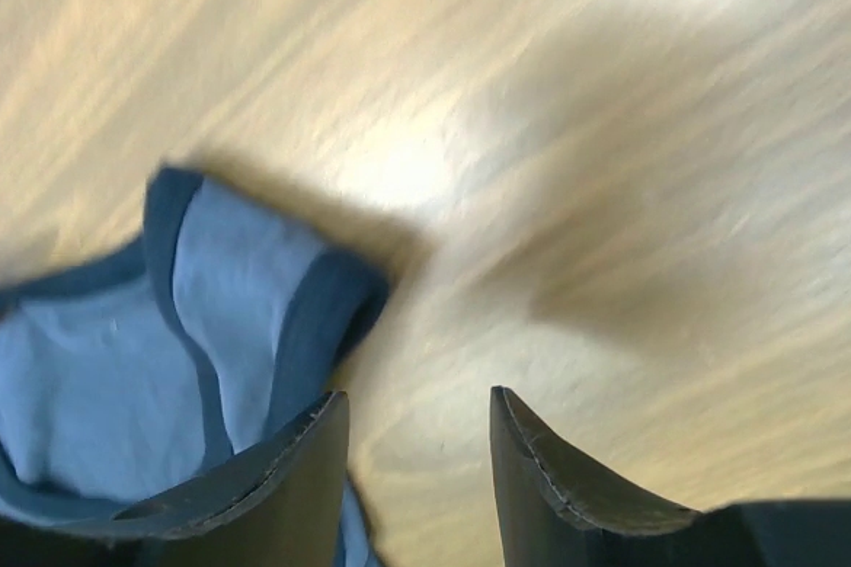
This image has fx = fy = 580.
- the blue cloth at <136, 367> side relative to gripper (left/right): left
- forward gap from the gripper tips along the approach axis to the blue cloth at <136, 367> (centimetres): 6
